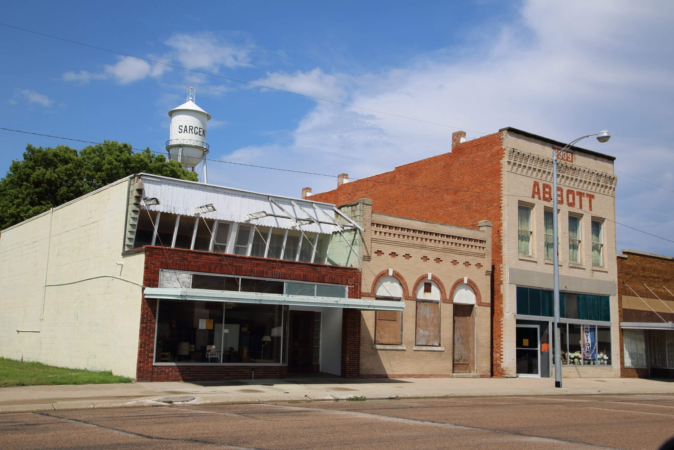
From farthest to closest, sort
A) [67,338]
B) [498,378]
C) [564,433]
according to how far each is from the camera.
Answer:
1. [498,378]
2. [67,338]
3. [564,433]

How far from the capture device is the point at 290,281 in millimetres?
21250

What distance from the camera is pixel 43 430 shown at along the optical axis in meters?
9.85

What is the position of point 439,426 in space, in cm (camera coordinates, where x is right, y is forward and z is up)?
(182, 1134, -358)

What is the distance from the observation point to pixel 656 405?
57.7 feet

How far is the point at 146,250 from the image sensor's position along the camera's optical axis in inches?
730

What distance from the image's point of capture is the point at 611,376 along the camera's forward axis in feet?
103

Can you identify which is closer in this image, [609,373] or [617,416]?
[617,416]

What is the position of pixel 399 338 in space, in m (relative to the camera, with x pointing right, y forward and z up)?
(2.39, 24.28, -4.31)

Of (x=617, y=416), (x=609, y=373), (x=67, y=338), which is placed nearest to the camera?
(x=617, y=416)

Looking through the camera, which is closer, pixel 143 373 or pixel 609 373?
pixel 143 373

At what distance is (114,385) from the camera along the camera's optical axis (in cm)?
1677

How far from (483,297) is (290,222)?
925cm

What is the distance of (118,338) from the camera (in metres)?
19.3

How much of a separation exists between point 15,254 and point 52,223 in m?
5.21

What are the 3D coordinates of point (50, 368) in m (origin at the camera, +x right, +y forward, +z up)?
(-9.69, 21.59, -4.85)

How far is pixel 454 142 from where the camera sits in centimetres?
3156

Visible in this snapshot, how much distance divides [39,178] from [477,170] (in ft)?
85.3

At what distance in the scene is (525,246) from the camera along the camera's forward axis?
95.6ft

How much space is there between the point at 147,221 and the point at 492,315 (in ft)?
51.2

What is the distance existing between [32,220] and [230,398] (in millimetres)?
17245

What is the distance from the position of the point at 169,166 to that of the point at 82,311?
2218 cm

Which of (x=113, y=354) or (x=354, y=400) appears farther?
(x=113, y=354)
